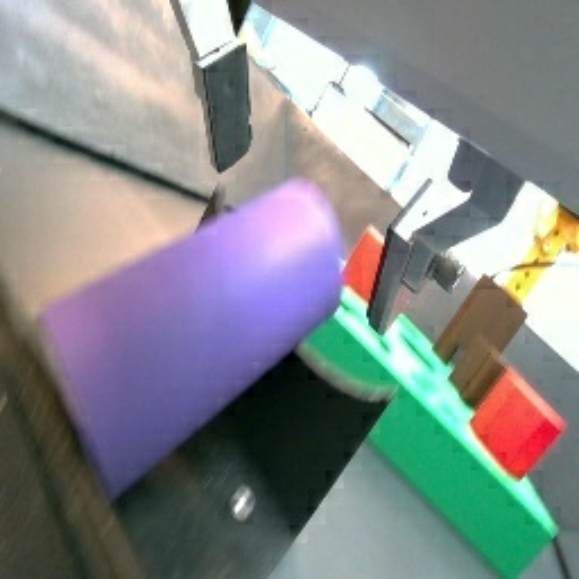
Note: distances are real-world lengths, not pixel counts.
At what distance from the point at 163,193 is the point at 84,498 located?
12.39 inches

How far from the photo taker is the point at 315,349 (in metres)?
0.290

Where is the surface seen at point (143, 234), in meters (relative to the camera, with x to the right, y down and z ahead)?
(-0.111, -0.033, 0.281)

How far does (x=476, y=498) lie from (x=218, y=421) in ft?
0.734

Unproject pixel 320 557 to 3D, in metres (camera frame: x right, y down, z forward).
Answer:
(0.018, 0.100, 0.174)

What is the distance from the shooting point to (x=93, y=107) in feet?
1.019

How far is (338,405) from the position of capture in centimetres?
15.5

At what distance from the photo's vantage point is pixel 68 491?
84 millimetres

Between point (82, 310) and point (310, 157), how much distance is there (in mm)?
593

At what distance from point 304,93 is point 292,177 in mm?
1923

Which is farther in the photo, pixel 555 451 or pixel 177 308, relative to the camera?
pixel 555 451

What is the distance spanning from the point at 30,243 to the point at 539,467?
0.585 metres

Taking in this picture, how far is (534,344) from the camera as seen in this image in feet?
1.591

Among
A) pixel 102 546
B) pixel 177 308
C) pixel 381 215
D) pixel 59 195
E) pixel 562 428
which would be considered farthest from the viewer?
pixel 381 215

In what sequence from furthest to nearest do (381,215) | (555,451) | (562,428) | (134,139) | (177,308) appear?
(381,215), (555,451), (134,139), (562,428), (177,308)

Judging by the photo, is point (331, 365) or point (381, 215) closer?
point (331, 365)

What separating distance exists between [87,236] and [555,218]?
61.0 centimetres

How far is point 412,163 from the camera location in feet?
6.752

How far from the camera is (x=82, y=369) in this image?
90 millimetres

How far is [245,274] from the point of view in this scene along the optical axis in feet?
0.385

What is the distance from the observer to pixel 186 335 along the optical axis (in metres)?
0.104

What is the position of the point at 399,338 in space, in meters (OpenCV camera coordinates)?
(0.125, 0.039, 0.379)

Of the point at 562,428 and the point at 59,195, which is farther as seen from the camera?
the point at 562,428
